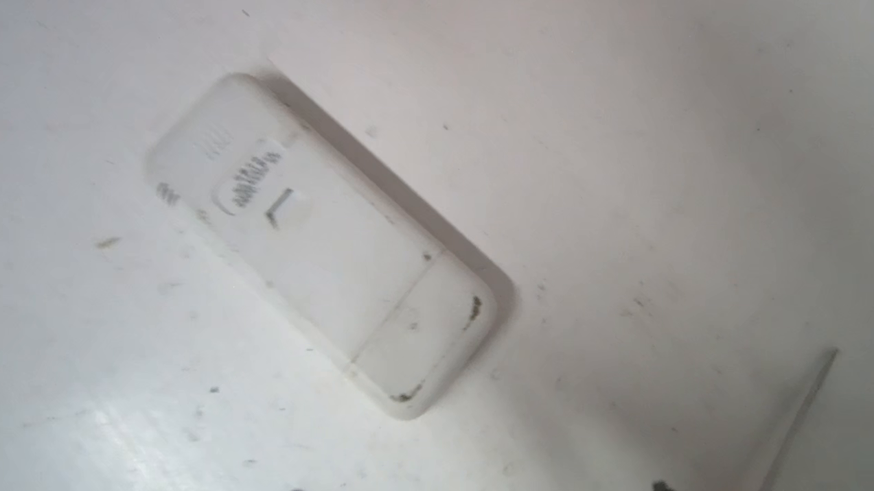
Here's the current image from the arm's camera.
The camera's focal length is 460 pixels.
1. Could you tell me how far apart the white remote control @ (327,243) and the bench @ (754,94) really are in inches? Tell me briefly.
Between the white remote control @ (327,243) and the bench @ (754,94), the distance is 7.3 in.
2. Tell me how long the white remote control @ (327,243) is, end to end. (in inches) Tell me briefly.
The length of the white remote control @ (327,243) is about 5.3 in.
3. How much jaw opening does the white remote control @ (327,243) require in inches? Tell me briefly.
The physical width of the white remote control @ (327,243) comes out to 2.0 in.
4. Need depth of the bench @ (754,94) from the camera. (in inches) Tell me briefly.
The bench @ (754,94) lies at roughly 7.8 in from the camera.
